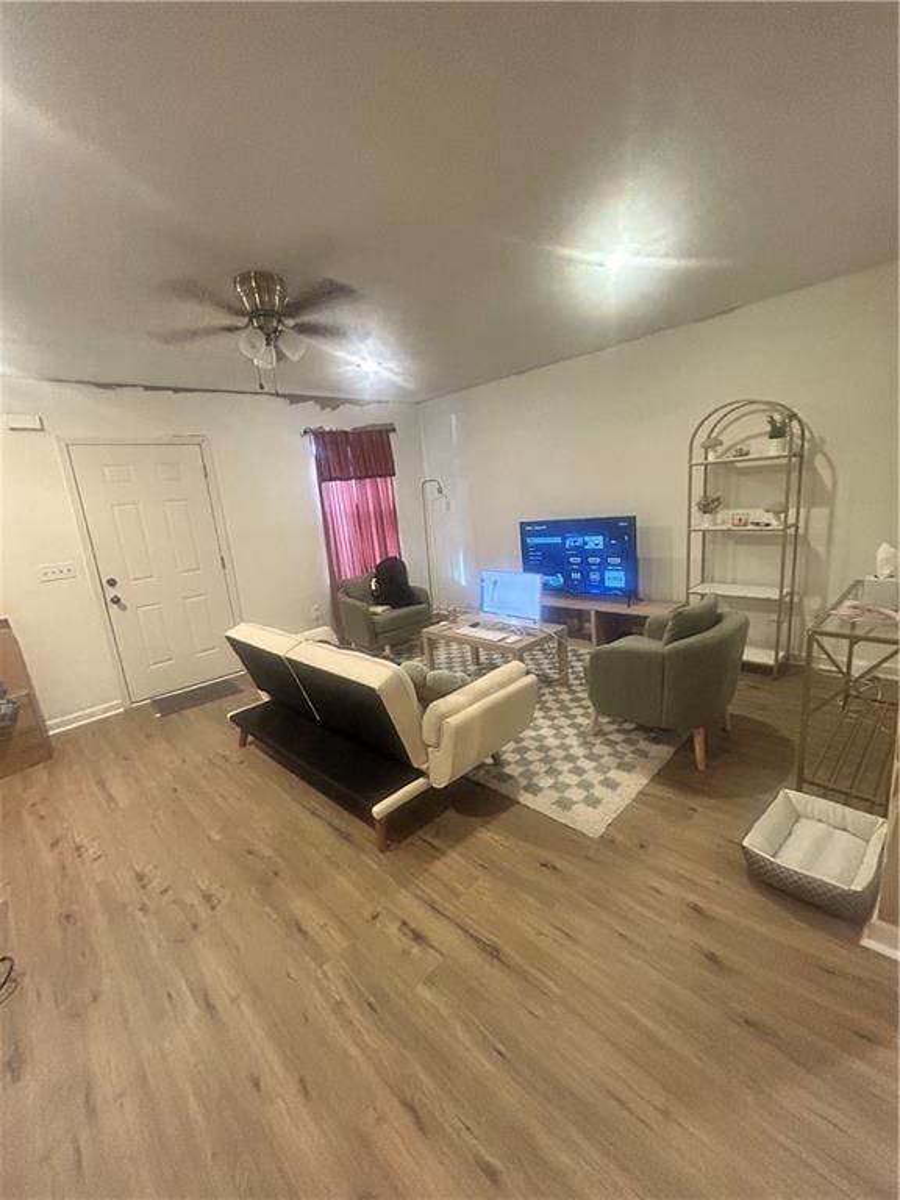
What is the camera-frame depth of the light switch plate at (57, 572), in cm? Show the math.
Opposite edges: (38, 575), (76, 571)
True size across the line of sight ≈ 28.2 cm
Size in the image = √((76 - 38)² + (575 - 571)²) = 38 px
Focal length ≈ 480 px
Depth = focal length × true size / size in the image = 480 × 28.2 / 38 = 356.2 cm
